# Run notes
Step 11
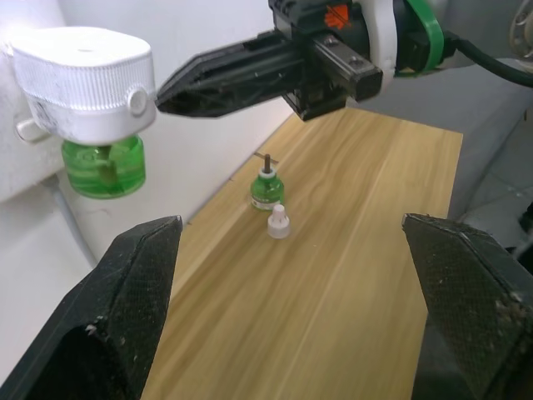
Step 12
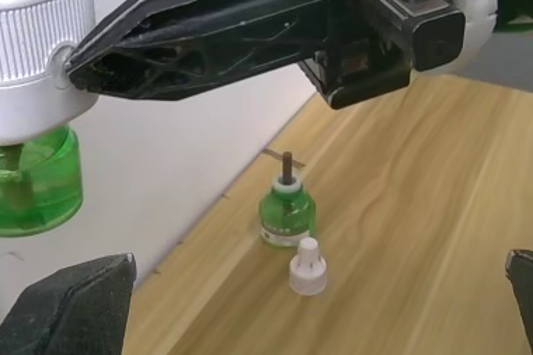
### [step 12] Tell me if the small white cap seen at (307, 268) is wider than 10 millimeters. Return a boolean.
true

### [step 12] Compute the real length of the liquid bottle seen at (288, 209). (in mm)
73 millimeters

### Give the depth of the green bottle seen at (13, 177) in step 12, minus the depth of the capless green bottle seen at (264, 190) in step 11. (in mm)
-254 millimeters

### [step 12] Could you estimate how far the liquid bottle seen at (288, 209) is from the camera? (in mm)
416 millimeters

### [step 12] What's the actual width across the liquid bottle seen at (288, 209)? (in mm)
39 millimeters

